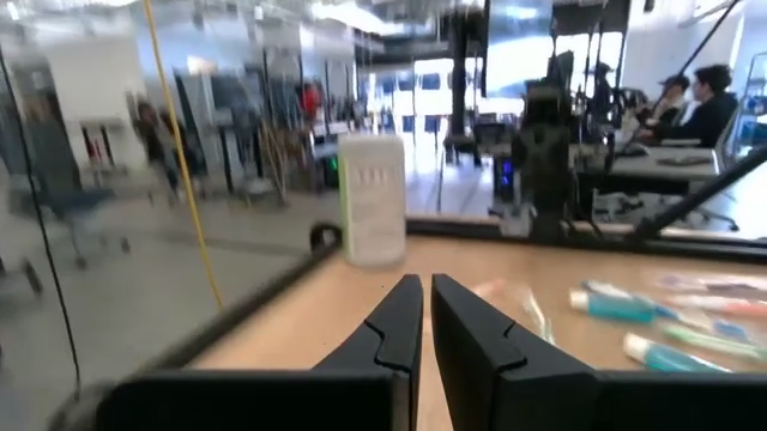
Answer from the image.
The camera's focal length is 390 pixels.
the small blue toothpaste tube at (662, 358) horizontal side vs hand: Right
the small blue toothpaste tube at (662, 358) offset above or below gripper aim (wrist camera): Down 0.197 meters
the small blue toothpaste tube at (662, 358) z distance from camera: 0.370 meters
